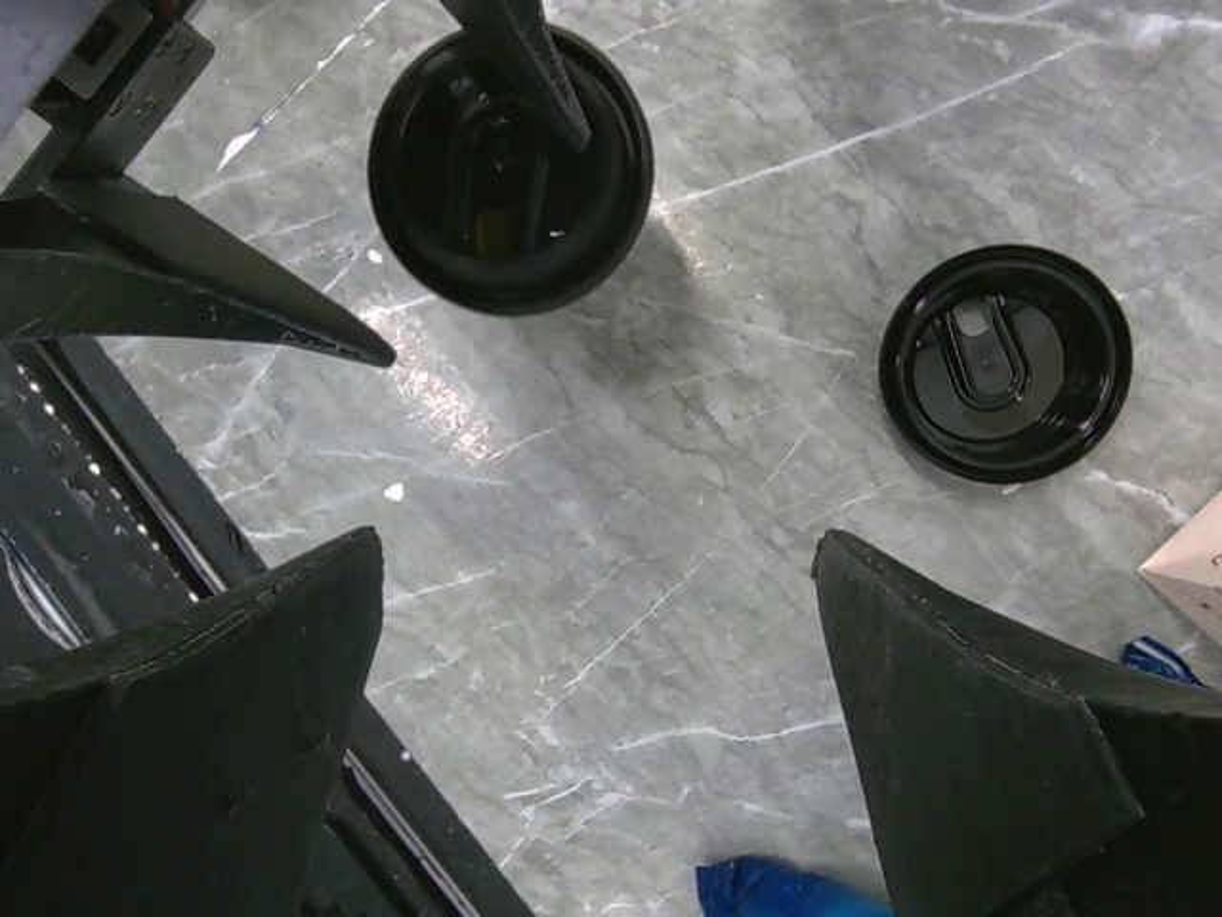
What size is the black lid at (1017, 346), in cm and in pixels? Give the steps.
True span ~ 8.9 cm
Endpoints: (942, 467), (1071, 260)
Span in the image = sqrt((1071 - 942)**2 + (467 - 260)**2) = 244 px
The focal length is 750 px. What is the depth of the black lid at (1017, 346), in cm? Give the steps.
Distance = focal length * true span / span in the image = 750 * 8.9 / 244 = 27.4 cm
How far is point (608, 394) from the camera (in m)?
0.326
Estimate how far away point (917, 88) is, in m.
0.304
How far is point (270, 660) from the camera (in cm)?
10.2
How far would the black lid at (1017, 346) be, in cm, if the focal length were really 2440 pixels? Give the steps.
Distance = focal length * true span / span in the image = 2440 * 8.9 / 244 = 89.0 cm
